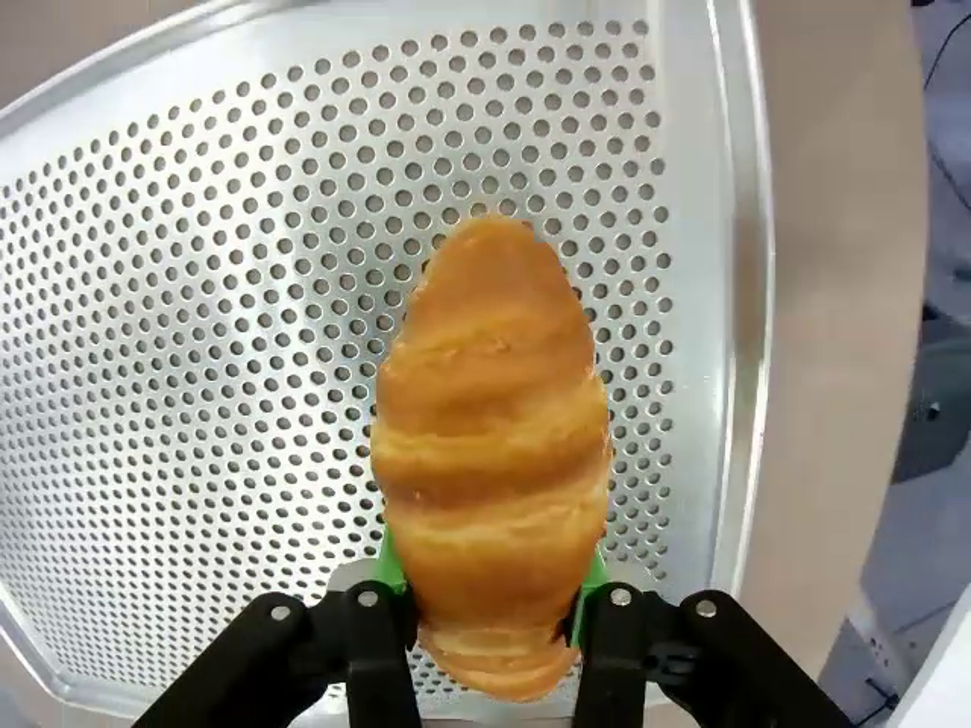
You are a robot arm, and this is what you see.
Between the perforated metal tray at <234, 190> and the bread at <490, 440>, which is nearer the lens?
The nearer one is the bread.

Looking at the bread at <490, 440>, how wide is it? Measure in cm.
I'd say 4.9 centimeters.

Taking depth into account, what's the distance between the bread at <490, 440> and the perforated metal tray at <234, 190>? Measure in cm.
Roughly 10.9 centimeters in a straight line.

